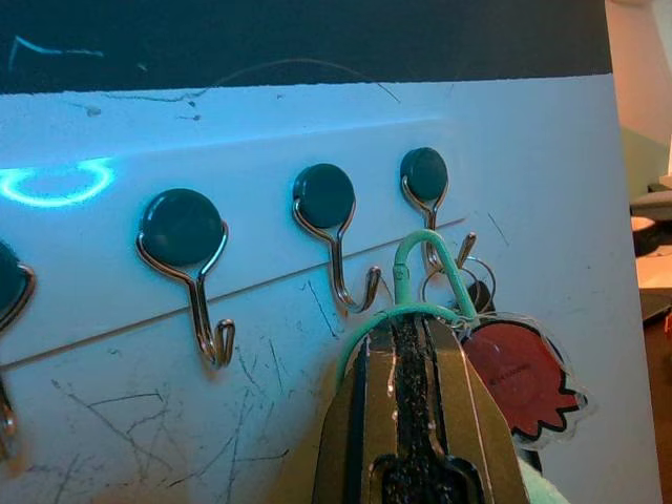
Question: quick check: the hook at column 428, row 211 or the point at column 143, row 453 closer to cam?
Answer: the point at column 143, row 453

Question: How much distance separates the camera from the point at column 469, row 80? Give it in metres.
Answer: about 0.174m

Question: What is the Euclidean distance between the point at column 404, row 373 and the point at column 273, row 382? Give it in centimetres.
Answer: about 5.1cm

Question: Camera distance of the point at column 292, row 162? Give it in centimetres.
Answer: about 12.5cm

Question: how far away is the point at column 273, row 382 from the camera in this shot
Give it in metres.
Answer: about 0.120m

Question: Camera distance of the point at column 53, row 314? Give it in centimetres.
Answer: about 9.1cm

